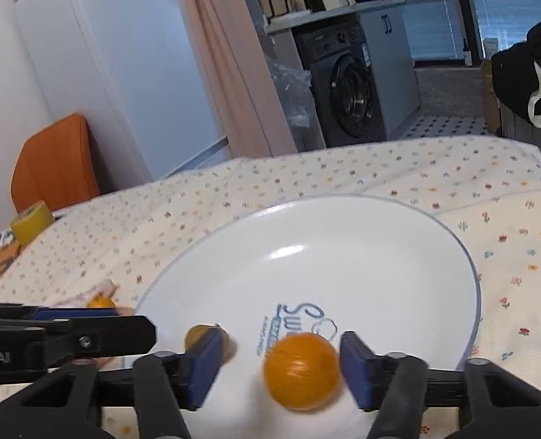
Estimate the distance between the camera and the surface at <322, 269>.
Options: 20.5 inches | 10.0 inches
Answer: 10.0 inches
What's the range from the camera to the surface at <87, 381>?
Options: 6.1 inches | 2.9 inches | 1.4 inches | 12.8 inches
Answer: 2.9 inches
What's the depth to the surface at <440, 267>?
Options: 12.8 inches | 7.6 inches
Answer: 7.6 inches
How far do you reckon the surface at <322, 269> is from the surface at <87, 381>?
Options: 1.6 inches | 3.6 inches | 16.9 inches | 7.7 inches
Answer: 7.7 inches
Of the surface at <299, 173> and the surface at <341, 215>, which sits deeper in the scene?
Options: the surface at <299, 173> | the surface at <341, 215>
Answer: the surface at <299, 173>
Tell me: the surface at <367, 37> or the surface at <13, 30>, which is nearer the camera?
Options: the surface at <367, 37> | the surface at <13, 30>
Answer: the surface at <13, 30>
